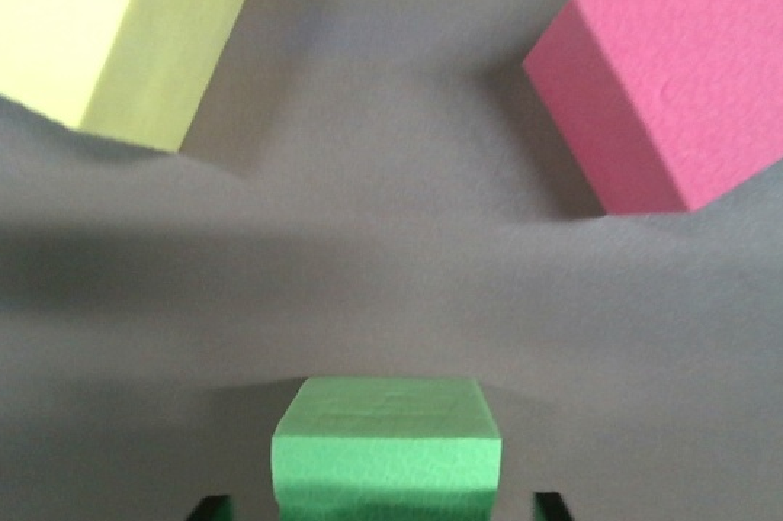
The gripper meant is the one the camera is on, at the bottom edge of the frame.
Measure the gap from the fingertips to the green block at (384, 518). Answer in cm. about 1.9 centimeters
